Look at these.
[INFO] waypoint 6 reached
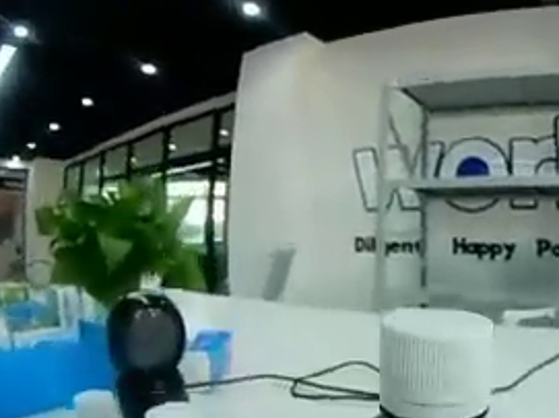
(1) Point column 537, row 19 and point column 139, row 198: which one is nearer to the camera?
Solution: point column 139, row 198
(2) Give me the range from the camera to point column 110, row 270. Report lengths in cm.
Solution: 72 centimetres
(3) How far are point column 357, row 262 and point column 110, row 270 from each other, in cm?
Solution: 245 centimetres
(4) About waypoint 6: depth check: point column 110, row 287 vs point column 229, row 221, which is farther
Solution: point column 229, row 221
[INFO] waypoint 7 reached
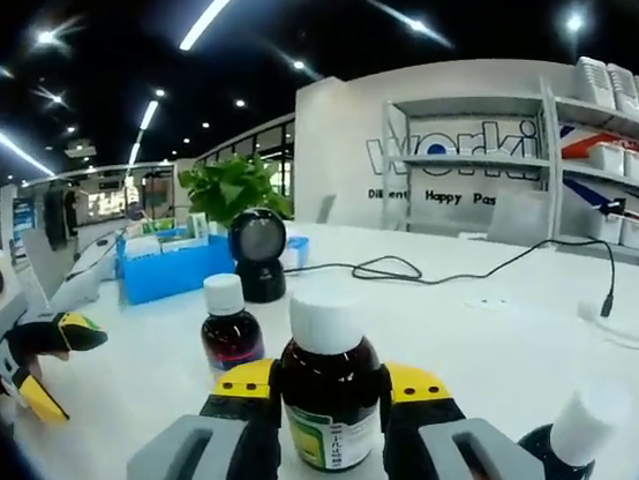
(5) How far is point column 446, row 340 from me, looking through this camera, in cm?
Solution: 23 centimetres
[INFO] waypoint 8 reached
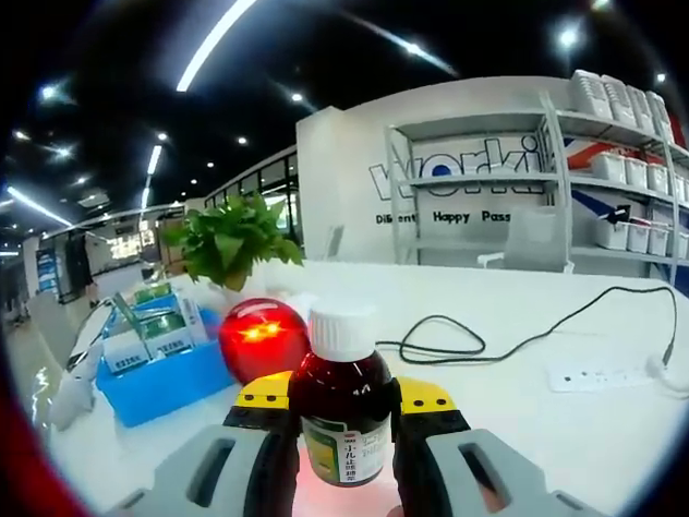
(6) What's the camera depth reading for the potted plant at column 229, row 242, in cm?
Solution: 47 centimetres
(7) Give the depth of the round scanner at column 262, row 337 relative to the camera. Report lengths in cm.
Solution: 18 centimetres
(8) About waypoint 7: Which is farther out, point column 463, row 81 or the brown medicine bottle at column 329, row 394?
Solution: point column 463, row 81
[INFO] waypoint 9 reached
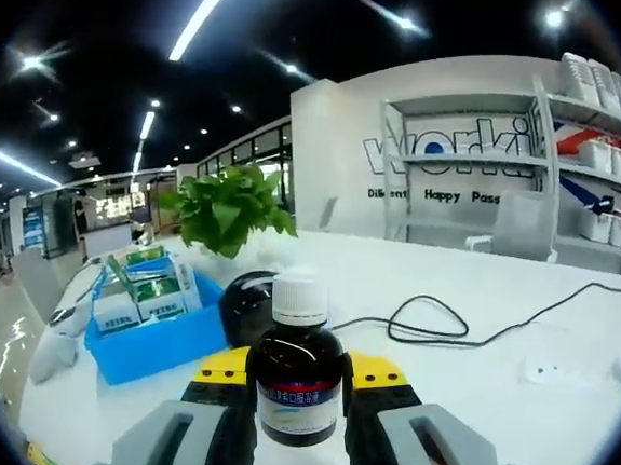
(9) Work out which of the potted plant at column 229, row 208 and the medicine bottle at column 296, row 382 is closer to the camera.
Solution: the medicine bottle
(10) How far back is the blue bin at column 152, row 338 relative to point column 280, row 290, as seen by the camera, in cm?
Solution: 11 centimetres
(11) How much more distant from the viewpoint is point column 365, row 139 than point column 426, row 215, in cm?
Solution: 36 centimetres
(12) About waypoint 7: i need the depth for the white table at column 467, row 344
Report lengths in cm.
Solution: 21 centimetres
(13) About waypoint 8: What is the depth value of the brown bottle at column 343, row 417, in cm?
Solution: 8 centimetres
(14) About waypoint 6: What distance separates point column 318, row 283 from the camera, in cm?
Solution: 319 centimetres
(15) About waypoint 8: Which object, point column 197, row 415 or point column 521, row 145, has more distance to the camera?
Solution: point column 521, row 145
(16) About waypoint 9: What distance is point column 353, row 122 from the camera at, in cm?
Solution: 268 centimetres
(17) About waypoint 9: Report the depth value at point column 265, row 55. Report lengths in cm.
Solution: 223 centimetres
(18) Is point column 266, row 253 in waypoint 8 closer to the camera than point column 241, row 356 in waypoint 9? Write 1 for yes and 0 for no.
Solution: 0
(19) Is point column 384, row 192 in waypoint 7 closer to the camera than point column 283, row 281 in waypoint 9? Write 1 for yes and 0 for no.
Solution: 0
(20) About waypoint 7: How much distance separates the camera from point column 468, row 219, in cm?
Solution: 213 centimetres
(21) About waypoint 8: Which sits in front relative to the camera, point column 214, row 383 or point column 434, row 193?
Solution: point column 214, row 383
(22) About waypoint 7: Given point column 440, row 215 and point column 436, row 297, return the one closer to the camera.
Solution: point column 436, row 297
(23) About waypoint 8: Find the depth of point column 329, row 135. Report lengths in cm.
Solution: 280 centimetres
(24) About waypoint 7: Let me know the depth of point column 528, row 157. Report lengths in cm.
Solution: 160 centimetres
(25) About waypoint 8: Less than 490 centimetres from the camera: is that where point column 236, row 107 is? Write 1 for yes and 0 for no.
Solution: 1
